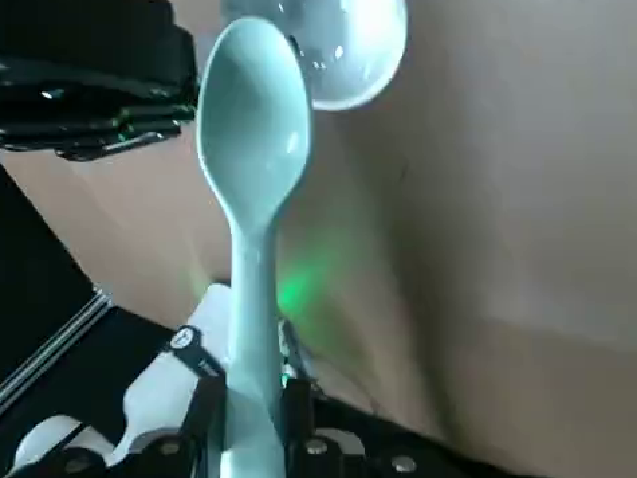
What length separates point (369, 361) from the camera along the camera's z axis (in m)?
0.772

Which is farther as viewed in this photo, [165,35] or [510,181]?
[510,181]

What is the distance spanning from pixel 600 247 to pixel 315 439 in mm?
384

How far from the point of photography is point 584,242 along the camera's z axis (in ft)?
1.405

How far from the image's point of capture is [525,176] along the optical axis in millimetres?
415

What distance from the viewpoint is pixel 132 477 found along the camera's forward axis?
0.321 ft

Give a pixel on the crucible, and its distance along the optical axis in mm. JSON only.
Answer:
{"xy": [327, 11], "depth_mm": 330}

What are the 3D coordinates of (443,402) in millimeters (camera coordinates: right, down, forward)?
(170, 224, 734)

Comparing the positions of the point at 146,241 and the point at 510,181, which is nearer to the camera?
the point at 510,181

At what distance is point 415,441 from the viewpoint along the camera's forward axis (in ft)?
2.825

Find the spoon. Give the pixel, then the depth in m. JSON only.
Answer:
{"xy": [255, 151], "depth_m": 0.153}

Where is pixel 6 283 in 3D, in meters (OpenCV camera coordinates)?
(-0.750, 0.108, 1.199)

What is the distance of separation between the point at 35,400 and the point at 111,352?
21.5 cm

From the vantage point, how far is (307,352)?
870 millimetres

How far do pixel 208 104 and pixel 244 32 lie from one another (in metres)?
0.024

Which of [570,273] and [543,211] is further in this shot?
[570,273]

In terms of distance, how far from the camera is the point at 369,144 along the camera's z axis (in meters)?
0.480

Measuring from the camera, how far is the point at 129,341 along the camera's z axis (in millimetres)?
1262

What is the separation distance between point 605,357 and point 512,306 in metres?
0.091
